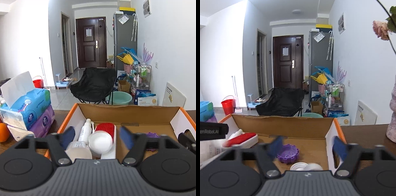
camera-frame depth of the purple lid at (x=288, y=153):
9.7 inches
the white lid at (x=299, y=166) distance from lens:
8.2 inches
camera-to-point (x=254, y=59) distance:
117.5 inches
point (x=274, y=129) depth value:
13.4 inches
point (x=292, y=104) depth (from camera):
60.6 inches
